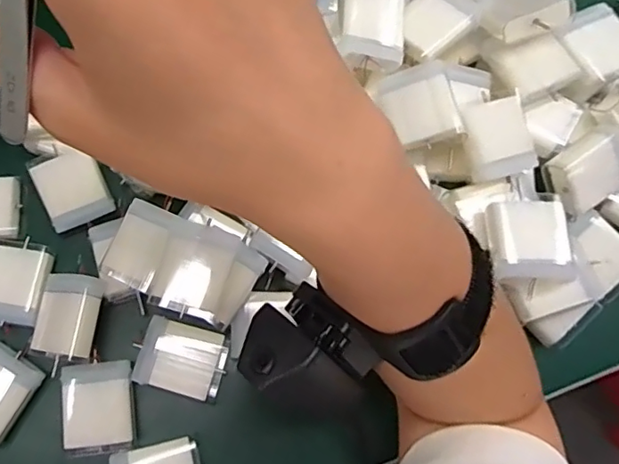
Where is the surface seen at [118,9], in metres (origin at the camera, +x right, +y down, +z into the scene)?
(-0.039, -0.046, 0.108)

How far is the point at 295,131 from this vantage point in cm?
14.0

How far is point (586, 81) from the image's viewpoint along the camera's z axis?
38.0 cm

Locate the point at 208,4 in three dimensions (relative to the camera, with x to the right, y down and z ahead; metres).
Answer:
(-0.022, -0.049, 0.117)

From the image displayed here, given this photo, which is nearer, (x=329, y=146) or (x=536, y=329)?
(x=329, y=146)

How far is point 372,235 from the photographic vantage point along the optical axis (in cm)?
16.7

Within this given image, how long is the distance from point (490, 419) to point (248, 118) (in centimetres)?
20.7

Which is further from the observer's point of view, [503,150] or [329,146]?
[503,150]

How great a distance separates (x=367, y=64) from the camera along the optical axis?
351 mm

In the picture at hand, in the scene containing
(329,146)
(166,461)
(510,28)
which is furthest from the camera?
(510,28)

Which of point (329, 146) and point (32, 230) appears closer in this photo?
point (329, 146)

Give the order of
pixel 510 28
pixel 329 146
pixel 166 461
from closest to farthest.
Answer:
pixel 329 146 → pixel 166 461 → pixel 510 28

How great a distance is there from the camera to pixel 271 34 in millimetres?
130

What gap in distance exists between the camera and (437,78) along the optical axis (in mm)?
349

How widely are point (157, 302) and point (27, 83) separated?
199 millimetres

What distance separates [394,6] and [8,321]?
31.1 cm

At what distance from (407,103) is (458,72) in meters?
0.048

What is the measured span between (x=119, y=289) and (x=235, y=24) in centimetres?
25.4

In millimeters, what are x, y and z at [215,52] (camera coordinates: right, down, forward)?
(-21, -41, 122)

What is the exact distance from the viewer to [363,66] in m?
0.351

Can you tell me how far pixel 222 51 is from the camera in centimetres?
12.3

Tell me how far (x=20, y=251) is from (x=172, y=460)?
16.1cm

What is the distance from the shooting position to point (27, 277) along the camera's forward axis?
1.094ft
